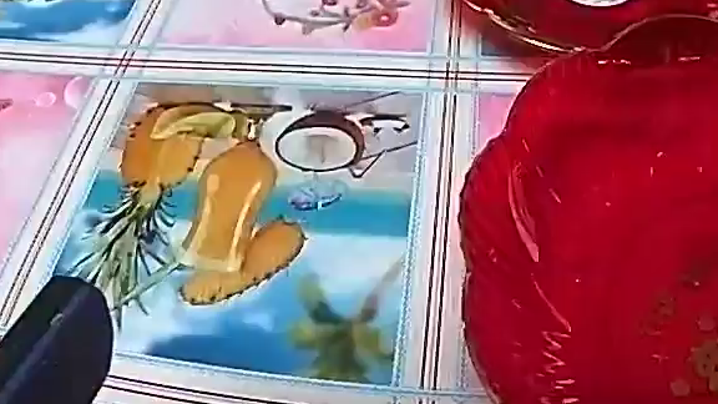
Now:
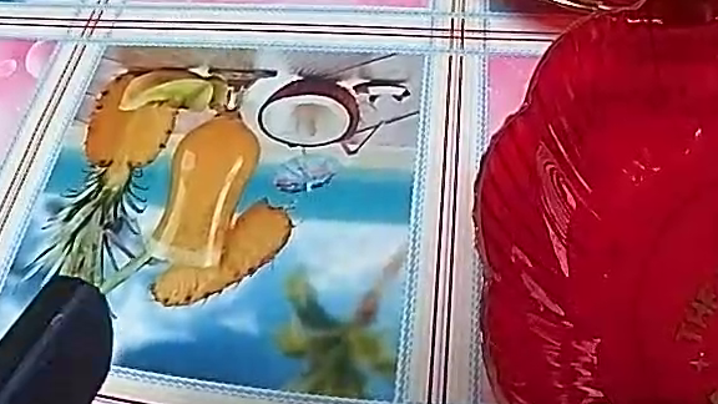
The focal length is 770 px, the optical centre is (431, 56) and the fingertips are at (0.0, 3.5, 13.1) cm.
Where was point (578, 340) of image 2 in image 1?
[551, 336]
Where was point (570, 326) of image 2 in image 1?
[544, 324]
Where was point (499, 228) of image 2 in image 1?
[478, 241]
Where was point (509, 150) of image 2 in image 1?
[490, 173]
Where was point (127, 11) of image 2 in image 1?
[157, 52]
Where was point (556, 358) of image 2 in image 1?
[531, 351]
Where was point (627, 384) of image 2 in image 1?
[597, 375]
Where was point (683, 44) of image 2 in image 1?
[648, 82]
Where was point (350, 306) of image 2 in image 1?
[355, 305]
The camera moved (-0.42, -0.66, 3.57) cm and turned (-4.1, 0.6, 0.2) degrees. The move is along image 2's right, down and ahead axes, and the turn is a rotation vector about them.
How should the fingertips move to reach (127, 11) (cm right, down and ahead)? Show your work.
In image 1: (157, 52)
Lens distortion: too large to triangulate
Depth by eye: about 29.3 cm
Right of the camera: about -12.3 cm
Down from the camera: about -1.8 cm
Offset = (right, down, depth) - fingertips = (-12.3, -1.8, 29.3) - (0.0, 3.5, 13.1) = (-12.3, -5.3, 16.2) cm
Would the fingertips close on that exact spot? no
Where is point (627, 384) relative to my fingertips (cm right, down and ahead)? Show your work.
In image 1: (597, 375)
Lens distortion: large, but it has little effect on this depth
Without the rotation = (597, 375) rotated by (4.1, -0.6, -0.2) degrees = (585, 311)
Disparity in y = 311 - 384 = -73 px
Pixels from centre = 311 - 56 = 255 px
Depth = (focal length * move down - pixels from centre * move ahead) / disparity = (770 * (-0.66) - 255 * 3.57) / (-73) = (-508.2 - 910.35) / (-73) = -1418.55 / (-73) = 19.4 cm
Right of the camera: about 5.4 cm
Down from the camera: about 9.1 cm
Offset = (right, down, depth) - fingertips = (5.4, 9.1, 19.4) - (0.0, 3.5, 13.1) = (5.4, 5.6, 6.3) cm
Would the fingertips close on that exact spot? no
